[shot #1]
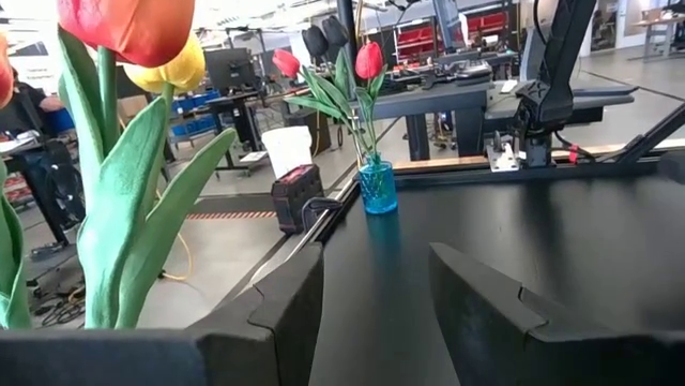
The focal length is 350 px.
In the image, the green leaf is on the left.
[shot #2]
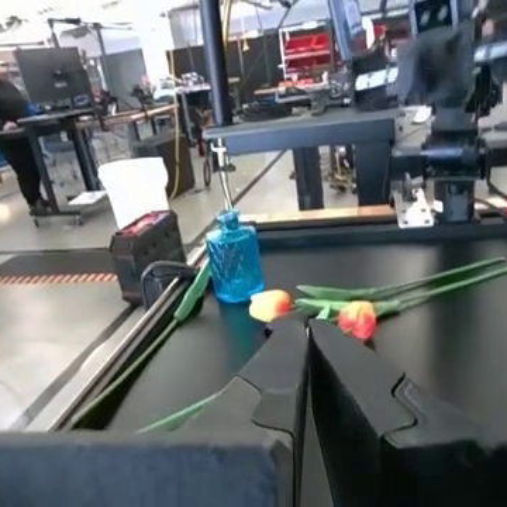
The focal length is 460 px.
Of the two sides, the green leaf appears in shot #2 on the right.
